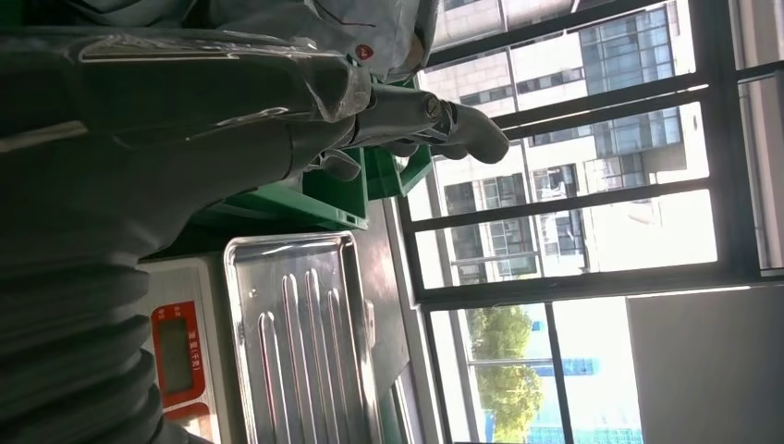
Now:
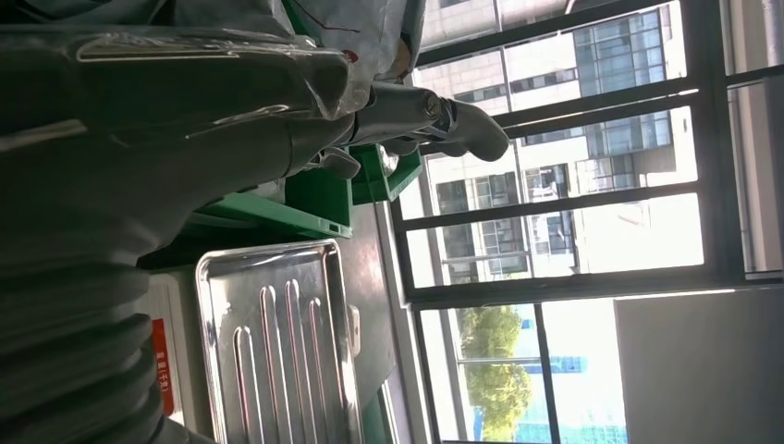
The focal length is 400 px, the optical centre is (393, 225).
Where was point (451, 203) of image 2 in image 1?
[459, 204]
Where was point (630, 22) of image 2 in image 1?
[637, 20]
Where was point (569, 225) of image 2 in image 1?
[578, 225]
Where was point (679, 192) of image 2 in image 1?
[691, 189]
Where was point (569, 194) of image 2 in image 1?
[578, 194]
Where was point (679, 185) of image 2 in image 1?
[690, 182]
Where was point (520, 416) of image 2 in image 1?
[531, 419]
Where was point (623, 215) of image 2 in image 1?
[633, 214]
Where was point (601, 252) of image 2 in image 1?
[612, 251]
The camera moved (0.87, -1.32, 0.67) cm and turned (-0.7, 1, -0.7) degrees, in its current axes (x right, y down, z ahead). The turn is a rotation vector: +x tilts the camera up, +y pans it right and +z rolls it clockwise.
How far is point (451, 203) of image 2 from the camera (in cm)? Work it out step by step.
Match in image 1: (459, 204)
Lens distortion: small
Corrected for the turn = (459, 204) rotated by (0.7, -1, 0.7) degrees = (452, 200)
Shift in y = 200 - 203 = -3 px, too small to triangulate
Estimated depth ~ 177.2 cm
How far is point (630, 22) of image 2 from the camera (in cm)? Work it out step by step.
Match in image 1: (637, 20)
Lens distortion: small
Corrected for the turn = (637, 20) rotated by (0.7, -1, 0.7) degrees = (632, 19)
Shift in y = 19 - 22 = -3 px, too small to triangulate
Estimated depth ~ 146.4 cm
